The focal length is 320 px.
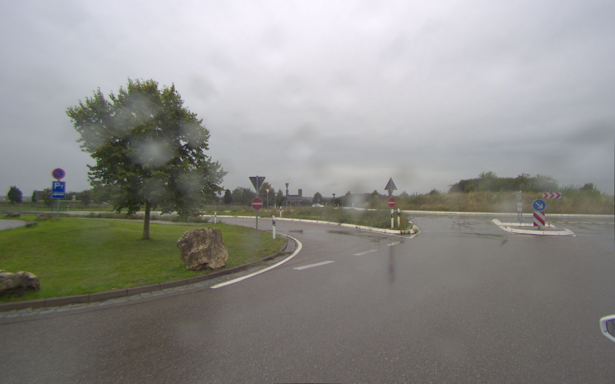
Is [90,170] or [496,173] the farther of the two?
[496,173]

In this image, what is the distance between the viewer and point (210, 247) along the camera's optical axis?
6.93m

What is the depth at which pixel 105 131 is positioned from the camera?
1067cm

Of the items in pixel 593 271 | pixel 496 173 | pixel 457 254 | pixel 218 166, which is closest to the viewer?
pixel 593 271

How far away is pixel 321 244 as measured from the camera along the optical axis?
1159 cm

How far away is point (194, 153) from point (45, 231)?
560 cm

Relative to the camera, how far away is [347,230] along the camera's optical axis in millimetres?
23313

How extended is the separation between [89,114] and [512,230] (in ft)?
64.1

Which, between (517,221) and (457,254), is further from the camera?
(517,221)

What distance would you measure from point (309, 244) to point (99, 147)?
7550 millimetres

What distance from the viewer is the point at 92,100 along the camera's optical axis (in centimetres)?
1079

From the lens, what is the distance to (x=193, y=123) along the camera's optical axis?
11.4 meters

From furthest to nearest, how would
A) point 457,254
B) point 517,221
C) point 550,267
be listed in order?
1. point 517,221
2. point 457,254
3. point 550,267

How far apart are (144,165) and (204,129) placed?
3.22m

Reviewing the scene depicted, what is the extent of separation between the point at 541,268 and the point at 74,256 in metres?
11.3

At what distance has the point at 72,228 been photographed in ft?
40.5

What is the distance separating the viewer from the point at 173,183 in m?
12.2

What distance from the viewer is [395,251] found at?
65.7 ft

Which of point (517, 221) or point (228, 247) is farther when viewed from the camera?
point (517, 221)

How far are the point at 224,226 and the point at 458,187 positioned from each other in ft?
140

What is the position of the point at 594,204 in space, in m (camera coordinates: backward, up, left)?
(-29.20, -0.89, -26.40)

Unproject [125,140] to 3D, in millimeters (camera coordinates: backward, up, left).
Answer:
(-11349, 1879, 6652)

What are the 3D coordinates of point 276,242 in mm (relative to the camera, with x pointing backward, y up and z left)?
(-11938, -1763, 1269)
